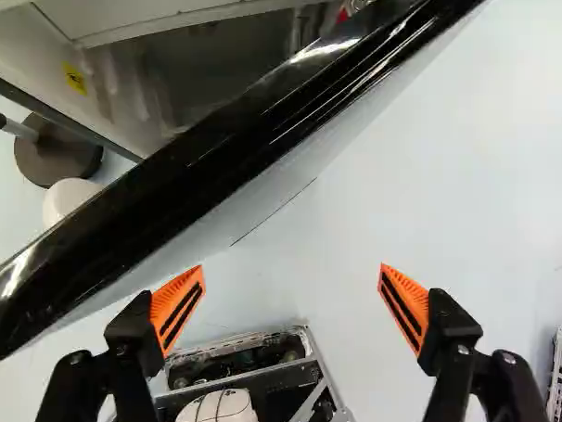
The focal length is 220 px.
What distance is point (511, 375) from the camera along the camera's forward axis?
8.4 cm

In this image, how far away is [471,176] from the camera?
3.269ft

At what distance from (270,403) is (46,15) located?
2.393ft

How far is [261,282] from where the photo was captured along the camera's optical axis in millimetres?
873

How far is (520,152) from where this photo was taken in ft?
3.380

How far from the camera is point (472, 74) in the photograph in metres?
1.040

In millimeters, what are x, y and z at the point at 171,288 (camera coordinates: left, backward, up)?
(70, -142, -50)

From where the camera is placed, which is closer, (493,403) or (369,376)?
(493,403)

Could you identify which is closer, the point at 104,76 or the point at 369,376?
the point at 104,76

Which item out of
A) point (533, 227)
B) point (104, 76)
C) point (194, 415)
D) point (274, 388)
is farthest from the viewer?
point (533, 227)

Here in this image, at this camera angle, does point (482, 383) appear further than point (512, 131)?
No

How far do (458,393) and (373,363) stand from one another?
3.341ft

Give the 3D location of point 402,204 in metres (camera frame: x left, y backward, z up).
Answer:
(-0.535, -0.955, 0.028)

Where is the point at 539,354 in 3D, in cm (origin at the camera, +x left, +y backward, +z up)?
(-126.6, -95.0, -70.2)

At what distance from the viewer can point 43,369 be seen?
0.772 meters

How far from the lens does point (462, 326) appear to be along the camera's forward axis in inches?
4.09

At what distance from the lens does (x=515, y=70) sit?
1.063m

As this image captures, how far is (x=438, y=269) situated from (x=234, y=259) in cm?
89.0

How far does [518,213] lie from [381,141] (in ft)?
2.537

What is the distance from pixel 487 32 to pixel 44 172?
6.586 feet

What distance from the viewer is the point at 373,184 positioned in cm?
95.1

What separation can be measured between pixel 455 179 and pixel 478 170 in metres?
0.134

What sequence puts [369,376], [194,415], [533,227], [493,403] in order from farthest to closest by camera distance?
[533,227]
[369,376]
[194,415]
[493,403]
